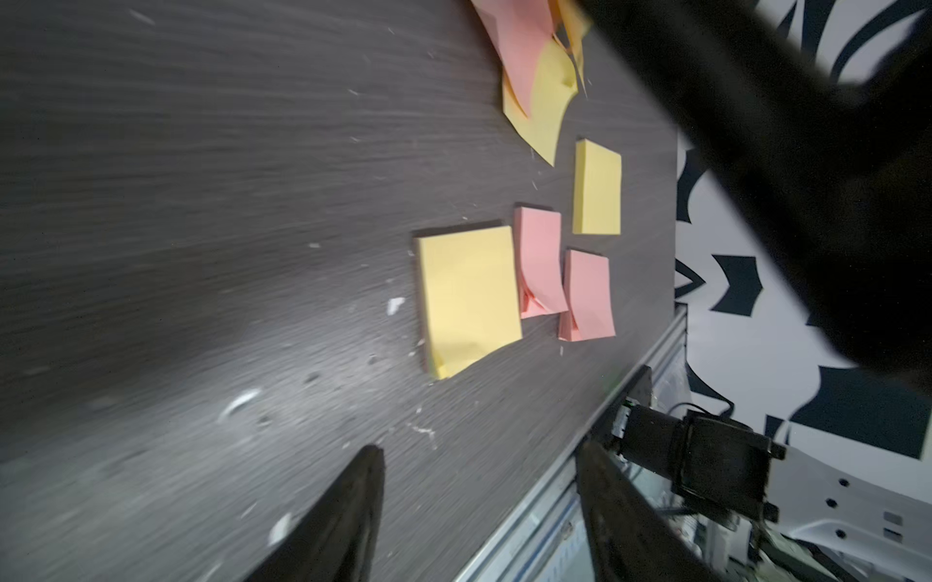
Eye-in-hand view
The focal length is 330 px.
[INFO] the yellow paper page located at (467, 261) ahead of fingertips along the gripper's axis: 0.120 m
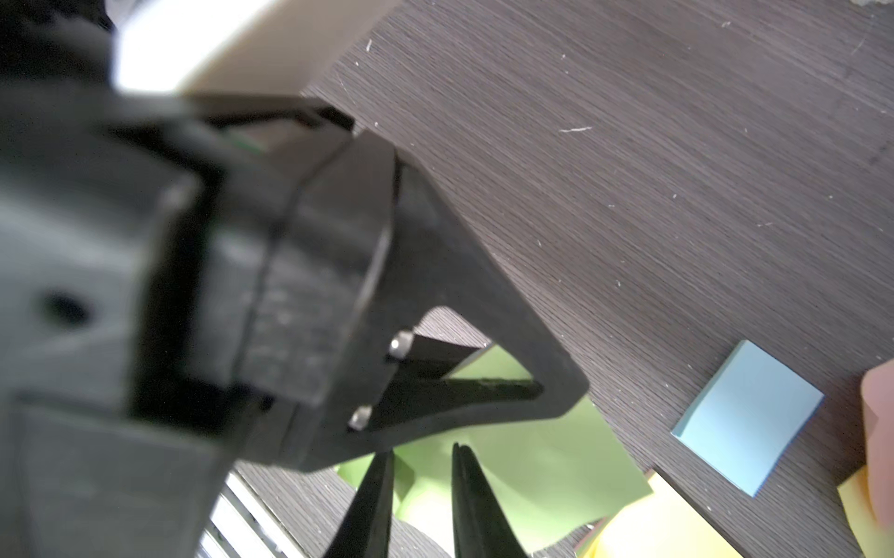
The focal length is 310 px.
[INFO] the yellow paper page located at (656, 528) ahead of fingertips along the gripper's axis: 0.056 m
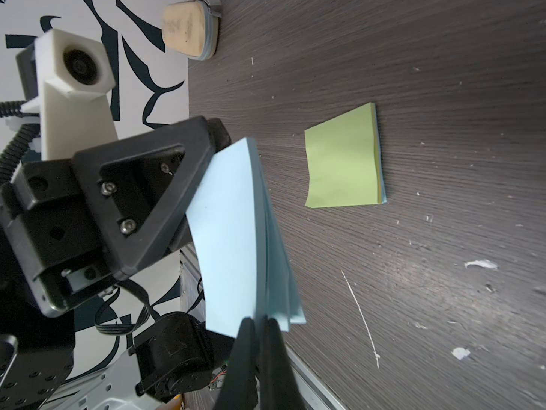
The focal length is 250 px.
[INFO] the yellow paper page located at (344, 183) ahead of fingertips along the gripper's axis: 0.138 m
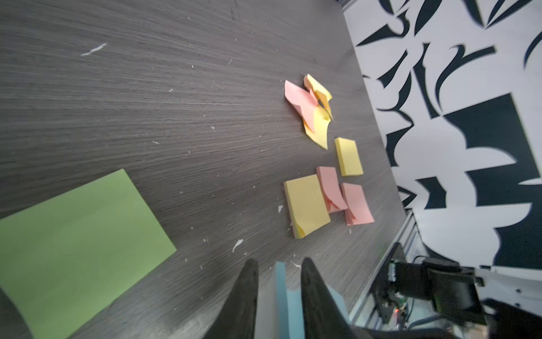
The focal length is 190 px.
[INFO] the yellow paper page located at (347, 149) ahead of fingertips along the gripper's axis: 0.322 m
